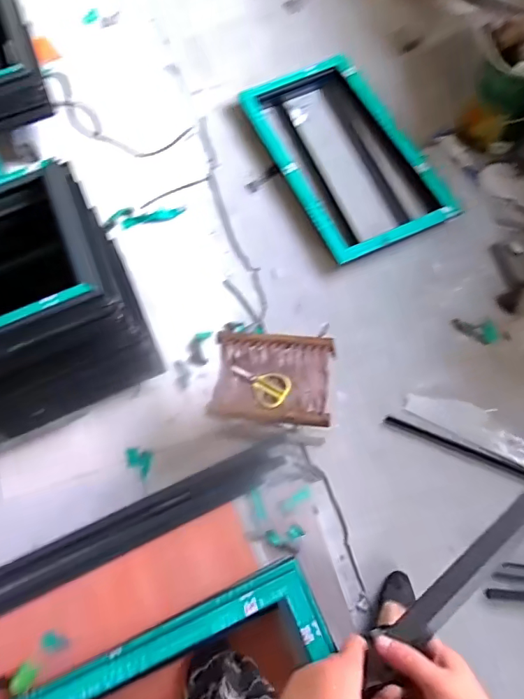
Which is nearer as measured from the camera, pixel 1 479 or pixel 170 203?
pixel 1 479

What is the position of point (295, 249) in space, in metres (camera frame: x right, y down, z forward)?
(0.119, -0.356, 1.592)

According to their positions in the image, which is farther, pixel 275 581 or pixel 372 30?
pixel 372 30

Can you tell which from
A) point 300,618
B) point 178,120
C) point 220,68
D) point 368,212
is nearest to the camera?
point 300,618

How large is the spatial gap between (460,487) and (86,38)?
8.063 ft

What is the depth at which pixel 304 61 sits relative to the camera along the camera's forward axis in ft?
7.058

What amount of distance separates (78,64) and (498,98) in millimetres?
1718

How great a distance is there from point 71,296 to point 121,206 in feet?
2.724

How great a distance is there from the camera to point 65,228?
41.25 inches

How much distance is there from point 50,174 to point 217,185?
75.4 cm

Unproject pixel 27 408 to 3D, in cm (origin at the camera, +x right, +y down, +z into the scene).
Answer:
(-69.6, 17.5, 132.1)

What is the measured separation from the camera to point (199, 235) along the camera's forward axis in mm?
1651

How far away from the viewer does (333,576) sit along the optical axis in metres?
1.244

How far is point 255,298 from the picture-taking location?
158.1 cm

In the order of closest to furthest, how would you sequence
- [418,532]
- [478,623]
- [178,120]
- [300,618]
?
1. [300,618]
2. [478,623]
3. [418,532]
4. [178,120]

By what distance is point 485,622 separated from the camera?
118.7 cm

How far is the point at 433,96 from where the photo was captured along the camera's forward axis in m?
2.039

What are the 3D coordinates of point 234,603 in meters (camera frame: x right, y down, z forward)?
(-0.066, 0.610, 1.069)

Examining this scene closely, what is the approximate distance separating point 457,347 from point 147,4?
6.497ft

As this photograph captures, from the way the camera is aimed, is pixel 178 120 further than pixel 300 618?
Yes

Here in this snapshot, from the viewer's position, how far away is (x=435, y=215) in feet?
5.103

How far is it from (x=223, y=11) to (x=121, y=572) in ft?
7.646

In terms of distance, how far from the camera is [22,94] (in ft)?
5.482
